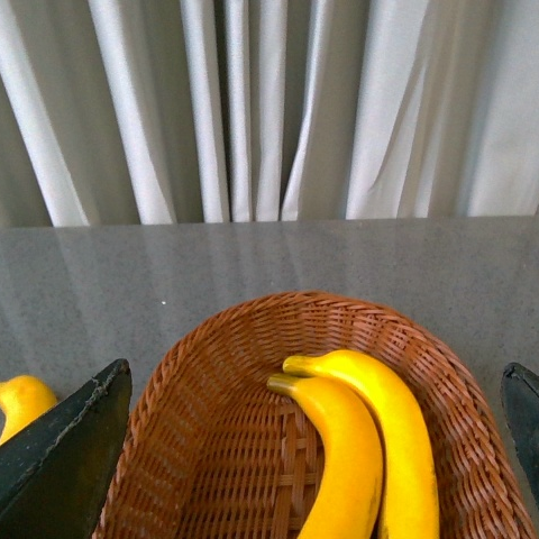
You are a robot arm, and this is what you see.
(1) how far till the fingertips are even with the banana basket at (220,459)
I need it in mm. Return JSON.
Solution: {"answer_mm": 141}
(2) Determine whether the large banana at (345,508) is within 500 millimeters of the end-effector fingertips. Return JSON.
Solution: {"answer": true}
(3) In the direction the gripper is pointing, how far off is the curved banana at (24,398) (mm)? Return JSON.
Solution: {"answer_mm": 182}
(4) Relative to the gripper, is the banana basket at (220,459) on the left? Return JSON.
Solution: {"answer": true}
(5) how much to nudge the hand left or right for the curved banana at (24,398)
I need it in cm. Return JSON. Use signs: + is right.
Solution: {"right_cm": -21.3}
